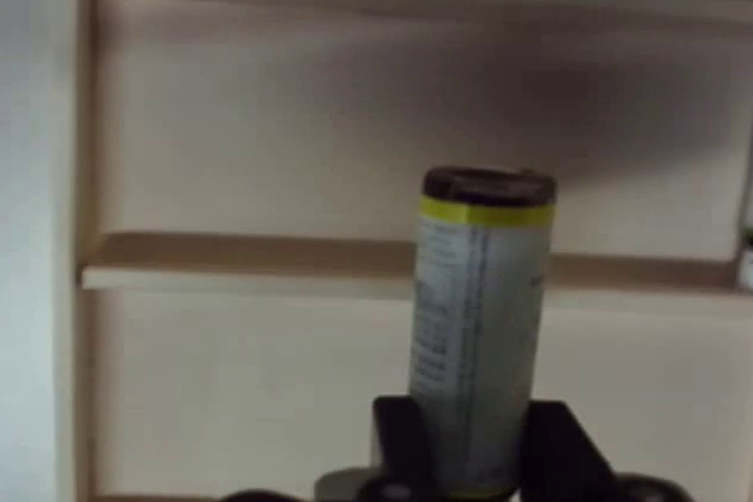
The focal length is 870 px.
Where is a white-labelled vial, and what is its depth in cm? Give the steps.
Pixel: (477, 333)
Edges: (409, 356), (534, 372)
Size in pixels = √((534 - 409)² + (372 - 356)²) = 126 px
Physical size ≈ 2.4 cm
Distance = focal length · physical size / size in pixels = 870 · 2.4 / 126 = 16.6 cm
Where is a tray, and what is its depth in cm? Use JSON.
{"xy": [68, 285], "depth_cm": 25.9}
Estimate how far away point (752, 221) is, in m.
0.284
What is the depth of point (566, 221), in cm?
29.0
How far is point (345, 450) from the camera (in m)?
0.308
